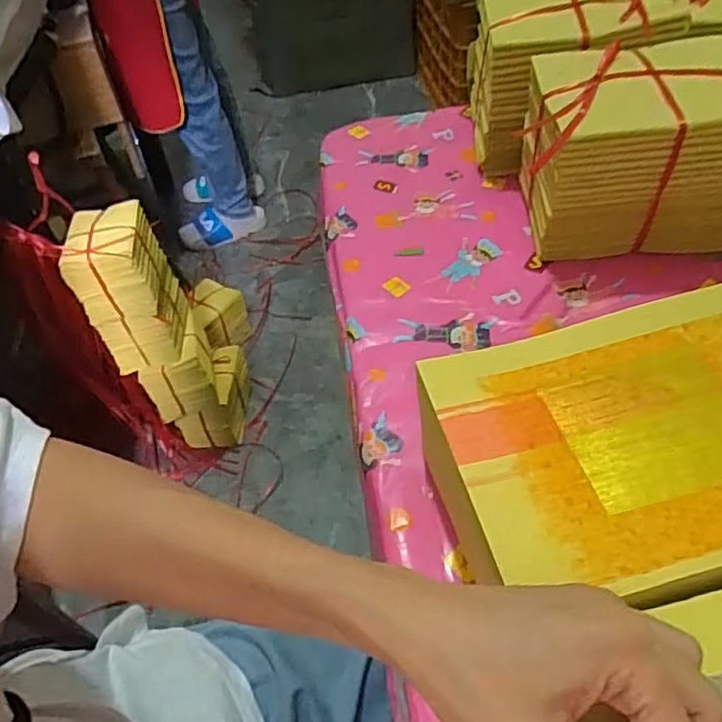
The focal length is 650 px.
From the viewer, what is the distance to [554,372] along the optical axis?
0.387 metres

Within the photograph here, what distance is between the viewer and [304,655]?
53.8cm

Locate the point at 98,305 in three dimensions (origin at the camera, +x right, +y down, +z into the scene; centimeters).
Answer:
(-43.7, -9.3, 108.0)

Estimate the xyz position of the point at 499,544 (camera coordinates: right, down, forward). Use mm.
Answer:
(68, 90, 318)

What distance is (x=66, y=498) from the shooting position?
297mm

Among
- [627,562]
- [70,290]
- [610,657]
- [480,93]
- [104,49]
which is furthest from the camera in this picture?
[104,49]

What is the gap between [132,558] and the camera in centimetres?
29.3

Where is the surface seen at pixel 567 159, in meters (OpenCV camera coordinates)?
(0.151, -0.147, 0.474)

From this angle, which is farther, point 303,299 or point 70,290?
point 303,299

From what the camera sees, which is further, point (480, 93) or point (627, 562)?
point (480, 93)

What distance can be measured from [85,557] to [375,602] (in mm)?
141

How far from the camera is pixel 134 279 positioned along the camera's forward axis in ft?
3.395

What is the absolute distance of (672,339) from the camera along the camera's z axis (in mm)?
395

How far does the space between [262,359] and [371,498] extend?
3.629 feet

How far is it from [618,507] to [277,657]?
0.333 meters

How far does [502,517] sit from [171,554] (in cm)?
16.1

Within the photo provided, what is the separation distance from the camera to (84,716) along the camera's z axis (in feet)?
1.367

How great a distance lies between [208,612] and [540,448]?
189 mm

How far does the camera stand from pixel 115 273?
1.032m

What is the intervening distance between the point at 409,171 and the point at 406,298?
0.565ft

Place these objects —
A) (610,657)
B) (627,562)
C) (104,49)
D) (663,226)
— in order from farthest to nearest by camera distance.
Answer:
(104,49) > (663,226) > (627,562) > (610,657)

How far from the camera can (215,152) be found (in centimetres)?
155.9

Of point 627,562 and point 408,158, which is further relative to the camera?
point 408,158
